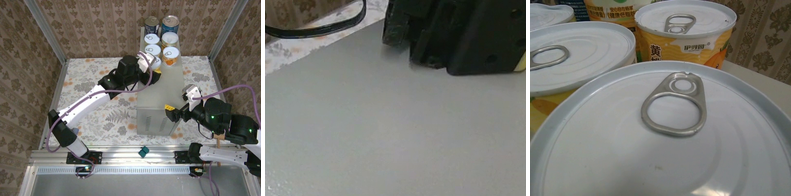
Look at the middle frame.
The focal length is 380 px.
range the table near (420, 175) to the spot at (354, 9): 846 millimetres
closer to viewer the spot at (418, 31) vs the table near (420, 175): the table near (420, 175)
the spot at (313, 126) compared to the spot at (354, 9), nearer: the spot at (313, 126)
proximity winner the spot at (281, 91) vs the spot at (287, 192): the spot at (287, 192)
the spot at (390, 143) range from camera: 171 millimetres
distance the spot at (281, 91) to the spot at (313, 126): 32 millimetres
